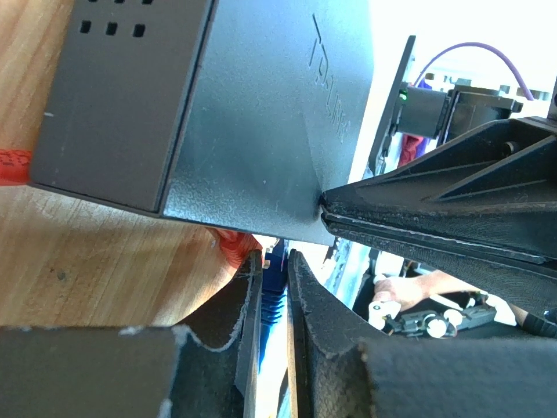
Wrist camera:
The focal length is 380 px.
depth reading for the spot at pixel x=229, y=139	7 cm
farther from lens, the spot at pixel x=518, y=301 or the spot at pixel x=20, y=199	The spot at pixel x=518, y=301
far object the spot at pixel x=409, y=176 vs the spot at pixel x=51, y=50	The spot at pixel x=409, y=176
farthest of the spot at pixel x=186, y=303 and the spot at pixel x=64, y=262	The spot at pixel x=186, y=303
